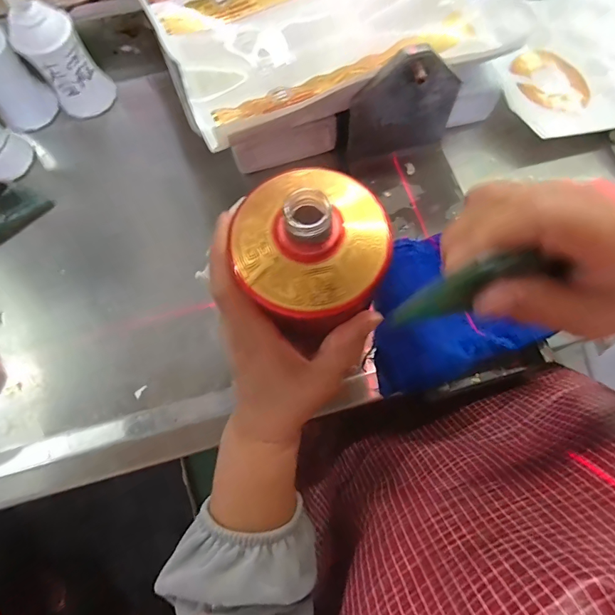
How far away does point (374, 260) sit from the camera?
0.686ft

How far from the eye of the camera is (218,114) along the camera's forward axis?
36.5 cm

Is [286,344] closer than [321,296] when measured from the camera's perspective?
No

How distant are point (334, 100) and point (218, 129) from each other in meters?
0.10

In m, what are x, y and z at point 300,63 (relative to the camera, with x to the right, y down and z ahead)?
(-0.007, -0.244, 0.386)

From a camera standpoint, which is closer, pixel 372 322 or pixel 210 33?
pixel 372 322

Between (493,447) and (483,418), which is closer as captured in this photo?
(493,447)

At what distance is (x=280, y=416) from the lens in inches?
10.12

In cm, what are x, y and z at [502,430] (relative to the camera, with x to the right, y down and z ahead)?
(15.2, 9.5, 30.8)

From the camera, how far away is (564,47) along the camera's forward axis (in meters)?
0.45

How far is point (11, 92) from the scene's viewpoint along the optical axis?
0.41 meters

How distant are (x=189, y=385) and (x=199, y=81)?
11.04 inches

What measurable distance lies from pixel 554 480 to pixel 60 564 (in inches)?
38.00

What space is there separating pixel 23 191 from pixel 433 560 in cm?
48.1

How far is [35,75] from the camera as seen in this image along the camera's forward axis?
412 millimetres

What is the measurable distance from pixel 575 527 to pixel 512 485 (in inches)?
1.85

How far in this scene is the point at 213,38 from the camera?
1.283 ft

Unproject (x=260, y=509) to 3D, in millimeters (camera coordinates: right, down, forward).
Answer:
(-30, 135, 279)

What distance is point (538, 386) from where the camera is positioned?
33.6 centimetres

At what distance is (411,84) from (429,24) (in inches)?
4.87

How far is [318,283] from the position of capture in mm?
206

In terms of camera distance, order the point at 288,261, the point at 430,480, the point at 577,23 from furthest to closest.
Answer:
the point at 577,23 > the point at 430,480 > the point at 288,261

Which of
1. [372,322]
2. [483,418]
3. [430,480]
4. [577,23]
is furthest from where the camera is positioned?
[577,23]
